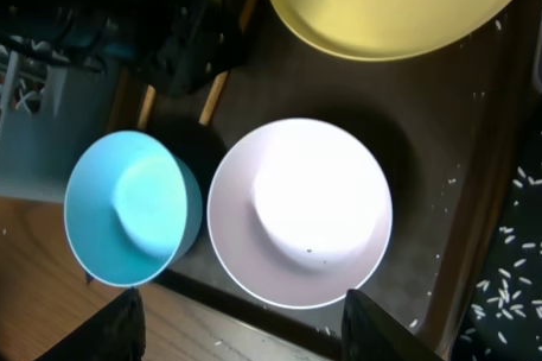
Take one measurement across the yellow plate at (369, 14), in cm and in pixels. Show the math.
Real size ≈ 14.3 cm
Endpoints: (279, 14), (495, 14)
Apparent size = 495 − 279 = 216 px
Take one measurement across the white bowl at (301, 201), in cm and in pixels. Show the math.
Real size ≈ 12.0 cm
Endpoints: (300, 119), (300, 308)
Apparent size = 308 − 119 = 189 px
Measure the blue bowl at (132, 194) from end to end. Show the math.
Real size ≈ 11.5 cm
Endpoints: (84, 153), (170, 261)
Apparent size = √((170 − 84)² + (261 − 153)²) = 138 px
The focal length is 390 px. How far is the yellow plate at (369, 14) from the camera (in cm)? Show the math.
Distance = focal length × real size ÷ apparent size = 390 × 14.3 ÷ 216 = 25.8 cm
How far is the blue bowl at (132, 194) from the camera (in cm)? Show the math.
Distance = focal length × real size ÷ apparent size = 390 × 11.5 ÷ 138 = 32.5 cm
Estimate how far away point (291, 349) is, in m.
0.286
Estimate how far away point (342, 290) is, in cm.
23.6
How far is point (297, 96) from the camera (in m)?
0.298
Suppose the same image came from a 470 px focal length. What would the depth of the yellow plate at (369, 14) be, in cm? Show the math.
Distance = focal length × real size ÷ apparent size = 470 × 14.3 ÷ 216 = 31.1 cm
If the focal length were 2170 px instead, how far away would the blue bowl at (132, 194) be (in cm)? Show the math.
Distance = focal length × real size ÷ apparent size = 2170 × 11.5 ÷ 138 = 180.8 cm
